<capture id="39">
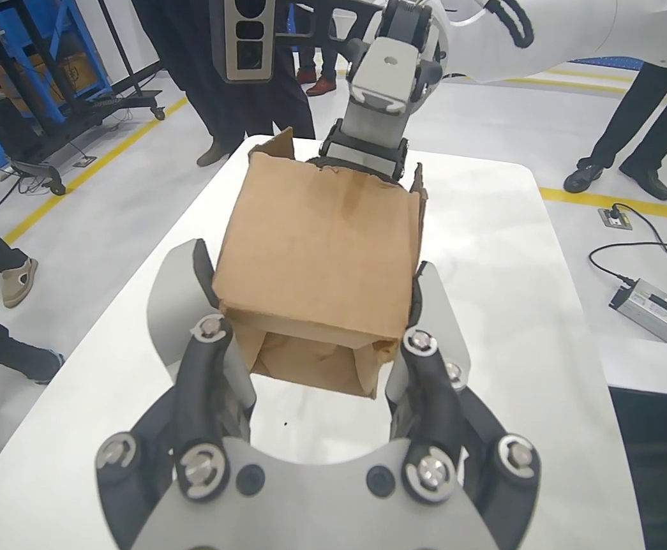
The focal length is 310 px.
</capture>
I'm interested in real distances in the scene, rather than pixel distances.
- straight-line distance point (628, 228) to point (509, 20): 1641 mm
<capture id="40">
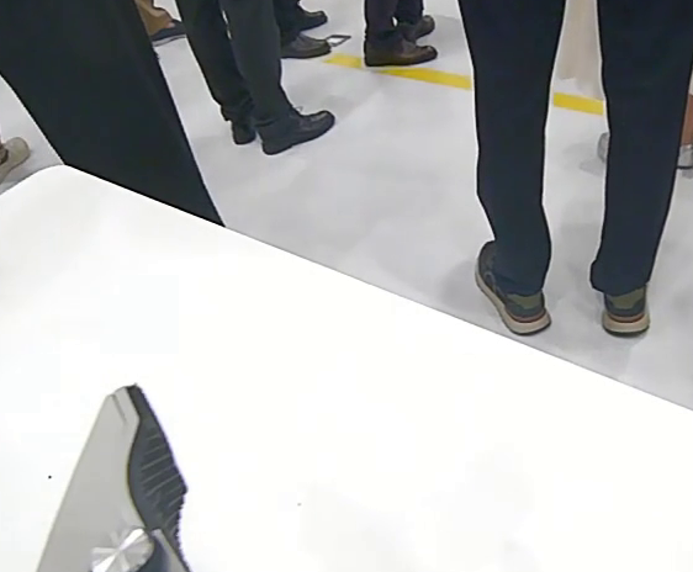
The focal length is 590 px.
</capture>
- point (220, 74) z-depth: 1831 mm
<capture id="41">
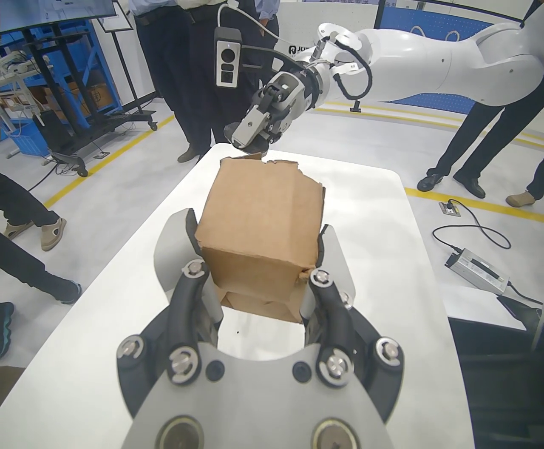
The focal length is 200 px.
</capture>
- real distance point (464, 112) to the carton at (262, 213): 3767 mm
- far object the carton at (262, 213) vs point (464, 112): point (464, 112)
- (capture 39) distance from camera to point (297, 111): 1125 mm
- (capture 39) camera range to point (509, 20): 179 mm
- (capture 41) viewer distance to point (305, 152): 1955 mm
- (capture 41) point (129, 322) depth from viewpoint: 299 mm
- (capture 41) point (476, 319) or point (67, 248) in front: point (476, 319)
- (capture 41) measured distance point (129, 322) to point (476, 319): 849 mm
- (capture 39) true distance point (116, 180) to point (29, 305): 869 mm
